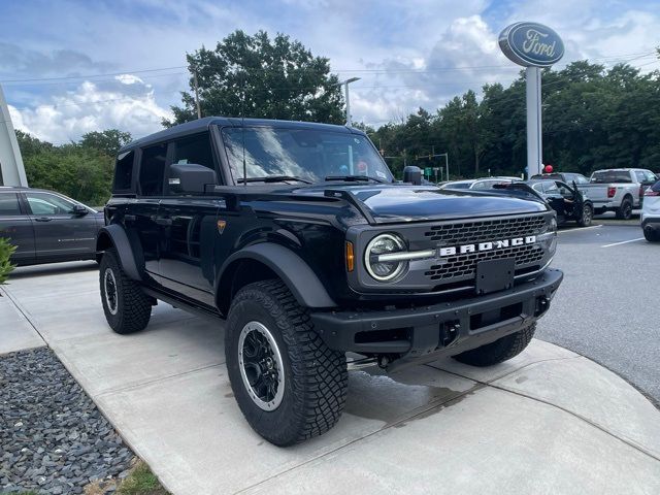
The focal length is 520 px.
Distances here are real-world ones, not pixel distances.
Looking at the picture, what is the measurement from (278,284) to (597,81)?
55.7 meters

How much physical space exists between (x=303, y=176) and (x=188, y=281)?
1194 mm

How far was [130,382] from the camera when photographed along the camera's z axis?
3922 millimetres

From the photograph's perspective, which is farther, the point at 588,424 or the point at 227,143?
the point at 227,143

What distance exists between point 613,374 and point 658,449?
113 centimetres

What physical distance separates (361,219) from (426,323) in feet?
1.94

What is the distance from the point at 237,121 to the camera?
3885 millimetres

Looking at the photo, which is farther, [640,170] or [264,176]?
[640,170]

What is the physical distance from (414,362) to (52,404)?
8.62ft

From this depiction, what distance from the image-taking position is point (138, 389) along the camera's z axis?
3777mm

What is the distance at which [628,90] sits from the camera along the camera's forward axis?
43938 mm

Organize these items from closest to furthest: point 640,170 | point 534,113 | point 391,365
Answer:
point 391,365, point 640,170, point 534,113

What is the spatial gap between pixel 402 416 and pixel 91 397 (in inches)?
86.2

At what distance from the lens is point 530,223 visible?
315 centimetres

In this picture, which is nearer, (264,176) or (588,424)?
(588,424)

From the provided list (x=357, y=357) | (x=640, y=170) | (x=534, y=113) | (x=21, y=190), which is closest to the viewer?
(x=357, y=357)

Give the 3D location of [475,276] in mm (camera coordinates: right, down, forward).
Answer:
(785, 158, 2779)

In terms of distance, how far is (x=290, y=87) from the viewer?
3600 cm

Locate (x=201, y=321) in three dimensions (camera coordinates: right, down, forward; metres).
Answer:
(-1.44, 0.82, 5.78)

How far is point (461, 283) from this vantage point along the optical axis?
9.04 feet

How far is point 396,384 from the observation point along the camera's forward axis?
3807mm

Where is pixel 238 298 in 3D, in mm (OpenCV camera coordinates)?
(-539, 301, 3049)

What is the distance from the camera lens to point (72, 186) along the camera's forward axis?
46375 mm
